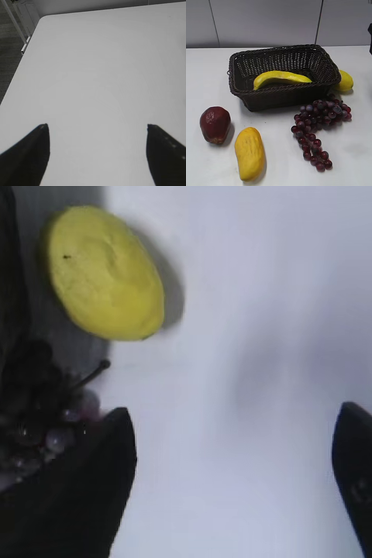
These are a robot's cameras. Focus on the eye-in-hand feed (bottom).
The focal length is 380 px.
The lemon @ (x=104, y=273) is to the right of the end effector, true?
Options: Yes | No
No
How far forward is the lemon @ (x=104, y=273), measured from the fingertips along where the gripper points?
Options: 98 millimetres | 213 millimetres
98 millimetres
